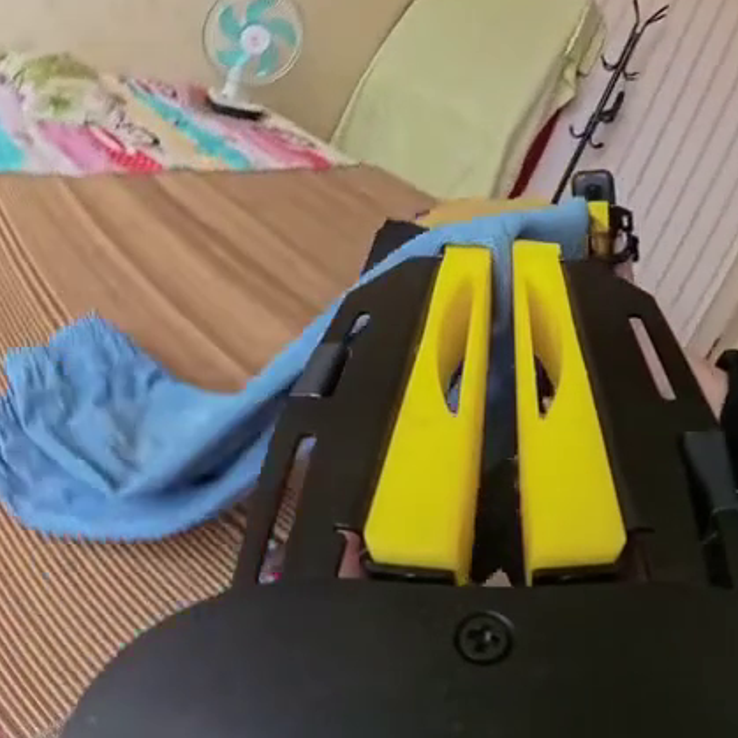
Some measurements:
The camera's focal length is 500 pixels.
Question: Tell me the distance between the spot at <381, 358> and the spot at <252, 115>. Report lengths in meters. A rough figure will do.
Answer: 1.9 m

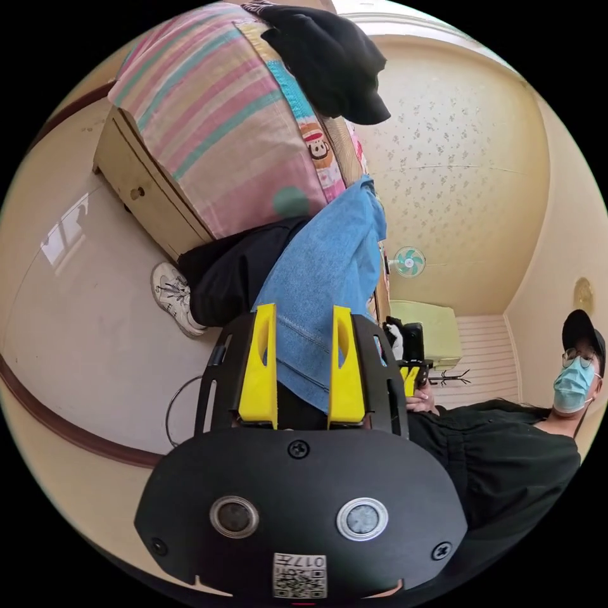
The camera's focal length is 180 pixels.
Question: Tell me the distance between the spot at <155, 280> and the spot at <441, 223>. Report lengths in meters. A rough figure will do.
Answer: 2.5 m

